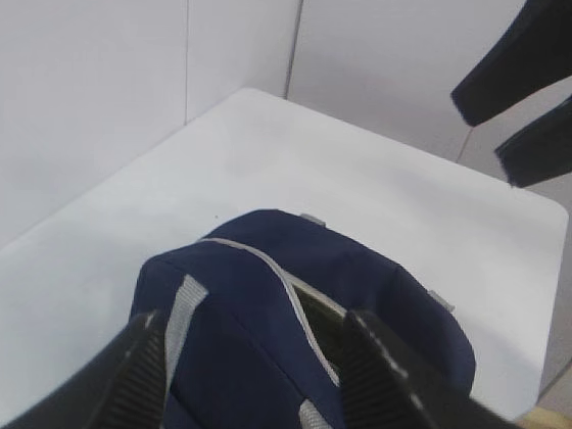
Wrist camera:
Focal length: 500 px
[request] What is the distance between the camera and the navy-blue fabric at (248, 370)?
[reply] Around 0.247m.
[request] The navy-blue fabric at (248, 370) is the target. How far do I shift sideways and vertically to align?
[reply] 0.001m left / 0.086m down.
